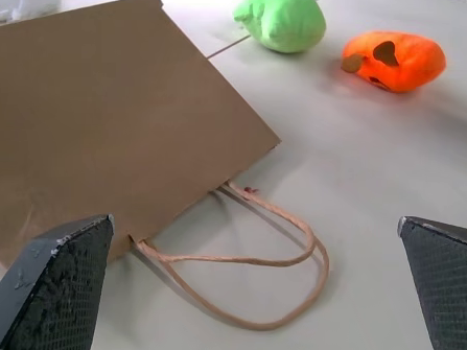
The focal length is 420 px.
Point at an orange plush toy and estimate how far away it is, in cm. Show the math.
Location: (397, 62)
Edge pixels: (343, 49), (441, 71)
Size in the image = √((441 - 343)² + (71 - 49)²) = 100 px
Physical size ≈ 9.0 cm
Depth = focal length · physical size / size in the image = 420 · 9.0 / 100 = 37.8 cm
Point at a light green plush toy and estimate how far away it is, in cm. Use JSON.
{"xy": [281, 15], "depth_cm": 38.5}
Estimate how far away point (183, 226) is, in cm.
25.2
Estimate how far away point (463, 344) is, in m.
0.08
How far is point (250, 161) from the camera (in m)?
0.29
